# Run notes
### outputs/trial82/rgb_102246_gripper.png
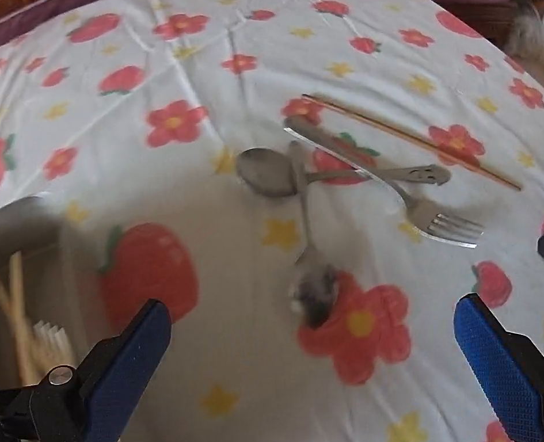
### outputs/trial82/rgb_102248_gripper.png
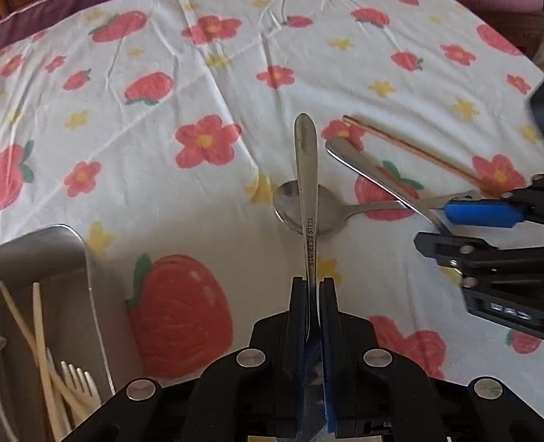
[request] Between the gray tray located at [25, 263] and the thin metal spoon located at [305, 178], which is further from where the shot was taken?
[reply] the gray tray
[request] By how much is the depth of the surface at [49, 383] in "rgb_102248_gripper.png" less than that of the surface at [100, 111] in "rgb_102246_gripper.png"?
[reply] 128mm
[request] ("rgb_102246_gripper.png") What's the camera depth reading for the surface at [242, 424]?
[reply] 171mm
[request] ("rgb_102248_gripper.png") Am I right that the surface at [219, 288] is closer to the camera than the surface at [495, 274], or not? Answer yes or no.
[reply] no
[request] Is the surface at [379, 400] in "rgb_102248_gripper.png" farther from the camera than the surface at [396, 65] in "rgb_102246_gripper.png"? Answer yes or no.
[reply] no
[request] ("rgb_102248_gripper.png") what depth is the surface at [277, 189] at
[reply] 234mm
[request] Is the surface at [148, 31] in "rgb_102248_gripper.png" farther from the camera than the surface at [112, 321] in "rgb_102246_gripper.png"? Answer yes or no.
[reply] yes
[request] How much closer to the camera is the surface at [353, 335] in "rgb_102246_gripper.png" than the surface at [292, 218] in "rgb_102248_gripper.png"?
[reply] 30mm
